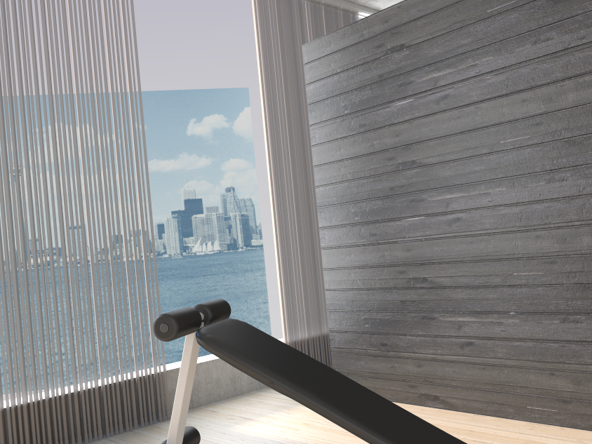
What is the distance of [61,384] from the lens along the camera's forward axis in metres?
3.08

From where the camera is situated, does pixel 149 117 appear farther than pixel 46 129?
Yes

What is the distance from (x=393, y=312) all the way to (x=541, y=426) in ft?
3.08

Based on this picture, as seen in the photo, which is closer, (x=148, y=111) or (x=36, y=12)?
(x=36, y=12)

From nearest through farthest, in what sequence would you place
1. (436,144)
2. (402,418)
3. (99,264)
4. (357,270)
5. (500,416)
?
(402,418)
(500,416)
(436,144)
(357,270)
(99,264)

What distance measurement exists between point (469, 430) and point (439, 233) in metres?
0.96

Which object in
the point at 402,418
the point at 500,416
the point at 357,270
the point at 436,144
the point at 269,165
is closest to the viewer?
the point at 402,418

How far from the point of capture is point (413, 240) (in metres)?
3.32

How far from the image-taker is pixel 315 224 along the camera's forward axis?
4447 mm

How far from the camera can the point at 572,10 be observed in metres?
2.70

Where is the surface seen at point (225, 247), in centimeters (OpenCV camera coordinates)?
(-375, 134, 3292)

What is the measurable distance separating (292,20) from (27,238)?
2.47 m

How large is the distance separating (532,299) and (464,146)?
79 cm

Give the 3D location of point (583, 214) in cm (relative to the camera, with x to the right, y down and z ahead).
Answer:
(122, -3, 269)

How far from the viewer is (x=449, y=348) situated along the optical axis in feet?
10.4

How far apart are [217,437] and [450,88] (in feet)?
6.85

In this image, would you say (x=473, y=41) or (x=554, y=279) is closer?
(x=554, y=279)

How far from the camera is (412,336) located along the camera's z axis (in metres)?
3.34

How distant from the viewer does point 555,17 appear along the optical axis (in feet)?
9.02

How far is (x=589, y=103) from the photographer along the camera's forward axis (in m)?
2.66

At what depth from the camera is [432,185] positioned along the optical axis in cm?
322

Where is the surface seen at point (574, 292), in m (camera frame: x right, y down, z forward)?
(1.20, 0.31, 2.73)

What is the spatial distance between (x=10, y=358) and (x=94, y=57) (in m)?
1.64
